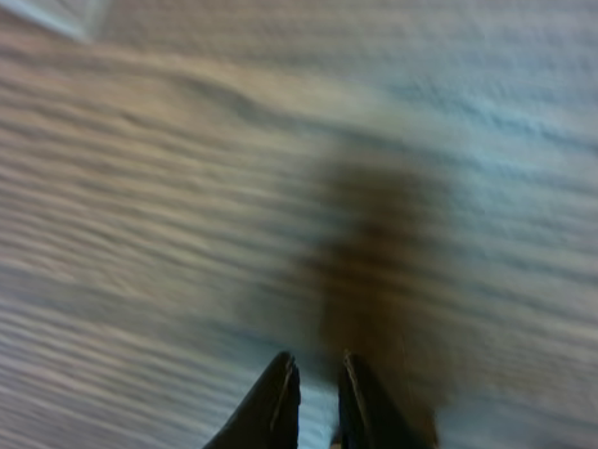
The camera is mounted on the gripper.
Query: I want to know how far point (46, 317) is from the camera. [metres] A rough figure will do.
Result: 0.13
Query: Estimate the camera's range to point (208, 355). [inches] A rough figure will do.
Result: 5
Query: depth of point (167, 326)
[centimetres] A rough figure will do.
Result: 12
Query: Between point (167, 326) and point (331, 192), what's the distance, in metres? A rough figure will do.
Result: 0.06
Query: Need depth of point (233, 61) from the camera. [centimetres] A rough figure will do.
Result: 12
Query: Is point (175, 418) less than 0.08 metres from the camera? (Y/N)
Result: N
